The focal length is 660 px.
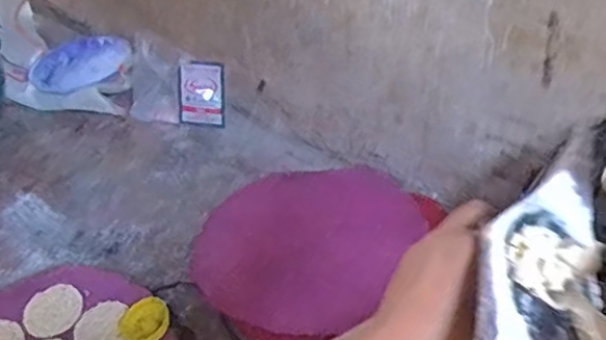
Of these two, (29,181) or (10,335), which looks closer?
(10,335)

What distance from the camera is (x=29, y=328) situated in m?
0.856

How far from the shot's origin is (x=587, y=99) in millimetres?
805

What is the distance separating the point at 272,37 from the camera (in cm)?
114.7

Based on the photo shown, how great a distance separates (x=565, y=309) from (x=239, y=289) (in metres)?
0.651

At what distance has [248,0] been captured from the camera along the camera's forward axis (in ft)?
3.727

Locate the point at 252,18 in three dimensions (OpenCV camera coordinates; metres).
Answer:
(-0.090, -0.269, 1.149)

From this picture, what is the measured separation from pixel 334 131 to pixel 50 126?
1.950 feet

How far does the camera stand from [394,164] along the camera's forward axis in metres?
1.085

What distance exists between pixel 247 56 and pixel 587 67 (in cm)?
61.5

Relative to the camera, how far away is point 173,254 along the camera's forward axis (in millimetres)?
1011

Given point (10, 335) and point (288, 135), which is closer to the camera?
point (10, 335)

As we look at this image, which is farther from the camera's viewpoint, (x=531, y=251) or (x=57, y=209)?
(x=57, y=209)

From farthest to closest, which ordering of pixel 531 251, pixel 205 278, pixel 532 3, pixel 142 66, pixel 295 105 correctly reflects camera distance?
pixel 142 66
pixel 295 105
pixel 205 278
pixel 532 3
pixel 531 251

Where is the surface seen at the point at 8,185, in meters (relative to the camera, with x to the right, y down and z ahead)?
(-0.529, 0.028, 1.161)

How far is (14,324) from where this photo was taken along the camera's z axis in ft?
2.817

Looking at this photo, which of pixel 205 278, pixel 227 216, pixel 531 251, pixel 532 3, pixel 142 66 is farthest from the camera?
pixel 142 66

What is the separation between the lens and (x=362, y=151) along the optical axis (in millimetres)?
1118

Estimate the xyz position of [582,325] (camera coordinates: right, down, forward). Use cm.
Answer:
(13.6, 7.6, 33.2)

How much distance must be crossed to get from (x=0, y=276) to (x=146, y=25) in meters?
0.628

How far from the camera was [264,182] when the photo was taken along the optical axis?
3.767 ft

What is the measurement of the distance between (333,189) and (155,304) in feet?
1.229

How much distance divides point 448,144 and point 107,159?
63.3cm
